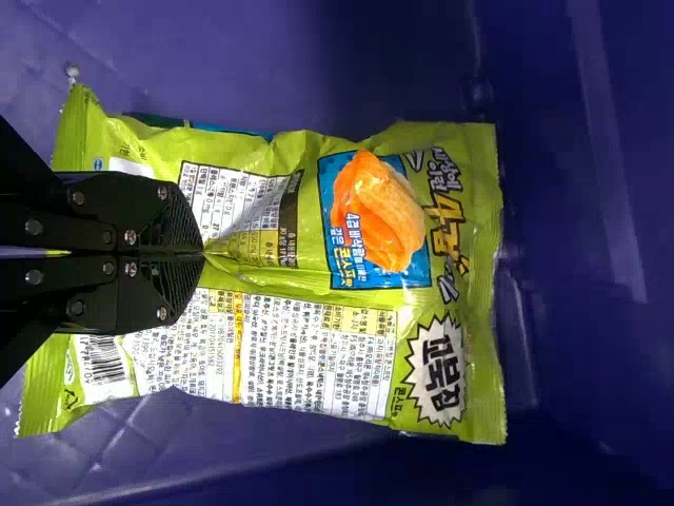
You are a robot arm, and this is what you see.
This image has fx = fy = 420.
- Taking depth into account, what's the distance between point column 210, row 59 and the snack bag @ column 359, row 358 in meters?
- My estimate is 0.187 meters.
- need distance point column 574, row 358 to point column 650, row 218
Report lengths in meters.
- 0.083 meters
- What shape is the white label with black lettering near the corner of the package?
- A spiky starburst
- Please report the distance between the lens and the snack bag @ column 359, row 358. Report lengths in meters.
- It's roughly 0.187 meters from the lens.
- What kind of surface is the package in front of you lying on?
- It is lying on a smooth blue or purple surface that looks like the inside of a plastic bin.
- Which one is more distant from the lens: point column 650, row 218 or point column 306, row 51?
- That's point column 306, row 51.
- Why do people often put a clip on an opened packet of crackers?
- A clip helps keep air and moisture out so the crackers stay crisp.
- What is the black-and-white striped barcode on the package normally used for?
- It is scanned to identify the product, such as at a shop checkout.
